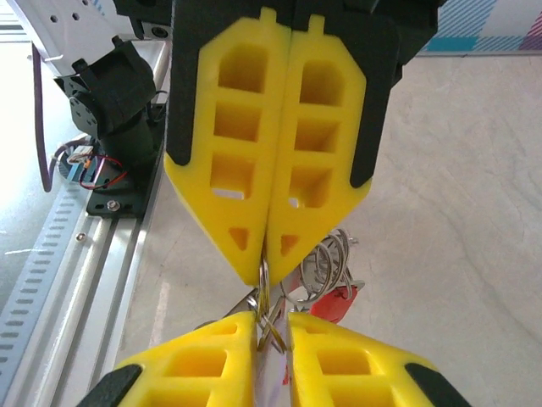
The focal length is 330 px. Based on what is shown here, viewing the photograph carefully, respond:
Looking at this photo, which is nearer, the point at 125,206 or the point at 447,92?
the point at 125,206

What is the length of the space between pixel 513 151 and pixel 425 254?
216mm

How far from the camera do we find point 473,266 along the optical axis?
0.346m

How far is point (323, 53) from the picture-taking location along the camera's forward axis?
77 millimetres

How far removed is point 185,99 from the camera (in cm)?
7.5

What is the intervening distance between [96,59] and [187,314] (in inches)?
10.27

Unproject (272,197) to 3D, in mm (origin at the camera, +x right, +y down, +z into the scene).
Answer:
(1, -2, 83)

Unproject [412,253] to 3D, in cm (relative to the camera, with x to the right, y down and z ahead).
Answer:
(15.7, 5.3, 35.7)

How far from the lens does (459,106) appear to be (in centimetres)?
49.1

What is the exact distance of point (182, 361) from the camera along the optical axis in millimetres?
70

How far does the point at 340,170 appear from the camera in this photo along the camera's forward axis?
8.4cm

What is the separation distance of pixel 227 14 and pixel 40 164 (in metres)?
0.333

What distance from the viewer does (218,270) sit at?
0.353 m

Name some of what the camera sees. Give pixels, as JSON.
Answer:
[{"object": "red key", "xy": [334, 303]}, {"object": "pale lilac key", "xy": [273, 365]}]

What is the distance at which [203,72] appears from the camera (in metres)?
0.075

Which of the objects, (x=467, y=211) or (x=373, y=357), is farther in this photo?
(x=467, y=211)

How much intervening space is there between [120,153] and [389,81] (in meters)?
0.380

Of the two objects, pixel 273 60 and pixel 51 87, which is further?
pixel 51 87
